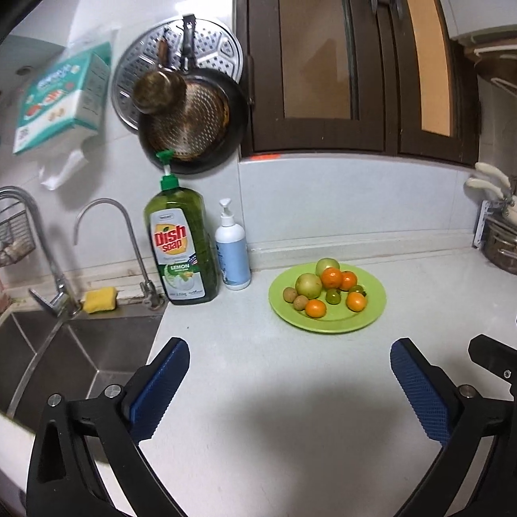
[request] I'm trying to figure out the layout here. Is the green plate seen at <368, 315> on the left or the right of the white pump bottle seen at <231, 247> in the photo?
A: right
B: left
[reply] A
[request] Given the green dish soap bottle seen at <180, 247>, is the green plate seen at <368, 315> left or right of it in the image?
A: left
B: right
[reply] B
[request] Is the width of the white pump bottle seen at <231, 247> under 8 centimetres?
A: Yes
B: No
[reply] A
